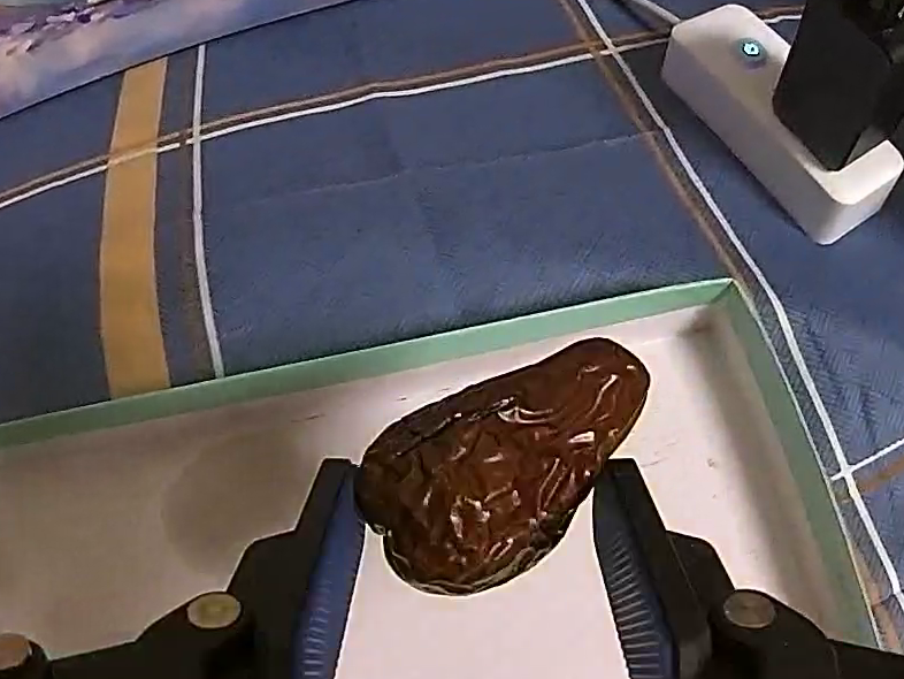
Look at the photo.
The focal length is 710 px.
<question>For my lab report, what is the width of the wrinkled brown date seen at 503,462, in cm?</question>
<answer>roughly 3.0 cm</answer>
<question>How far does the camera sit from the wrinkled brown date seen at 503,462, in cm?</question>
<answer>10.8 cm.</answer>
